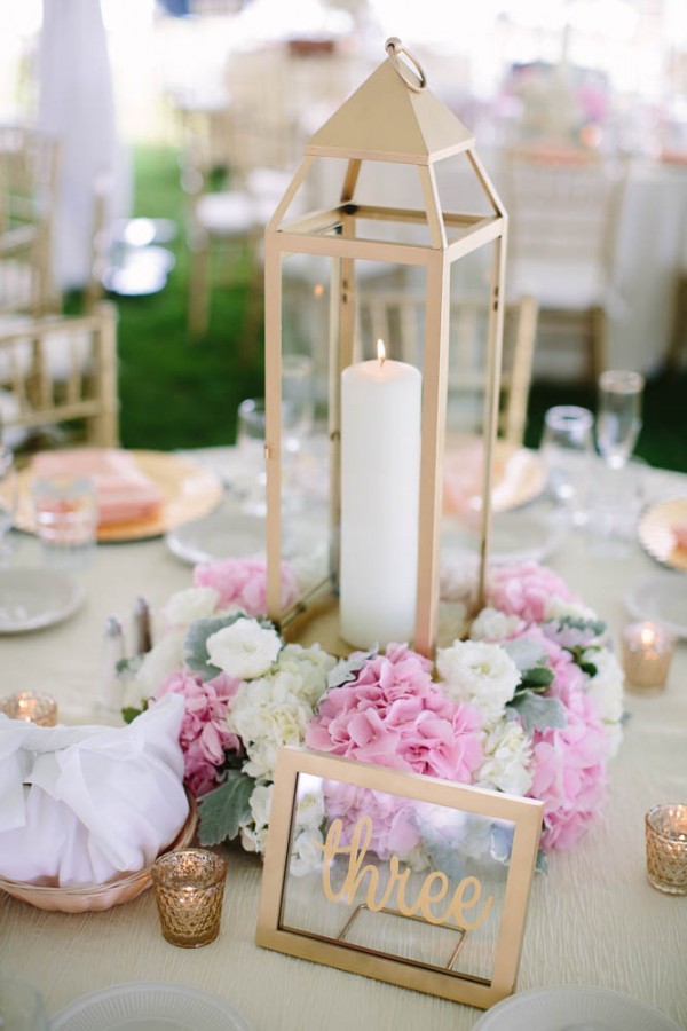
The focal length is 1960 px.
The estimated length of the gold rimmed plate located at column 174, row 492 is 26 cm.
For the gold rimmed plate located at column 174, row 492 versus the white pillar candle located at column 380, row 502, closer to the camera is the white pillar candle.
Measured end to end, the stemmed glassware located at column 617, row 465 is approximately 23 cm.
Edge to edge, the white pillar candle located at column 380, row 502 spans 7 cm.
